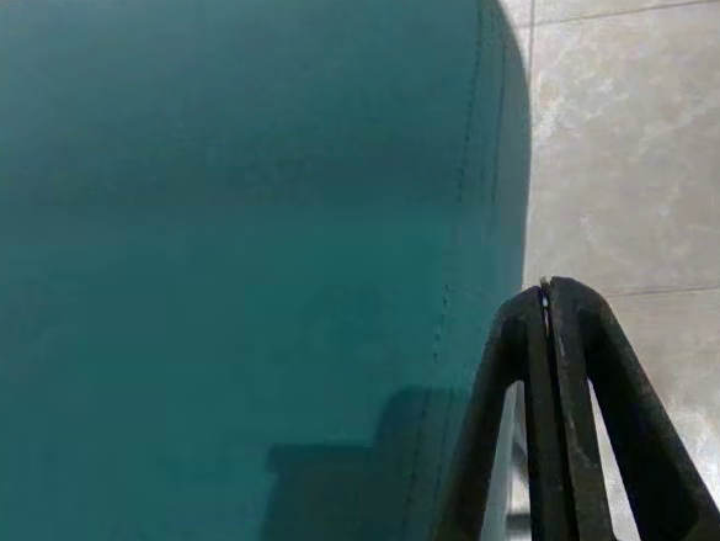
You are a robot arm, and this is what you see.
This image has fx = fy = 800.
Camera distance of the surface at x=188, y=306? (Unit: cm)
20.1 centimetres, roughly.
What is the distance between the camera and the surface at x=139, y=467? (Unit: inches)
About 7.0 inches from the camera.
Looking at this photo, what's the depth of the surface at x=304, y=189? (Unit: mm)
That's 213 millimetres.
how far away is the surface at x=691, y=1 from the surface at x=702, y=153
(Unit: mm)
They're about 365 millimetres apart.
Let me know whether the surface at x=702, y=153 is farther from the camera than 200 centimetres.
No.
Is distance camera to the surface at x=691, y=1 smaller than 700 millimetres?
No.
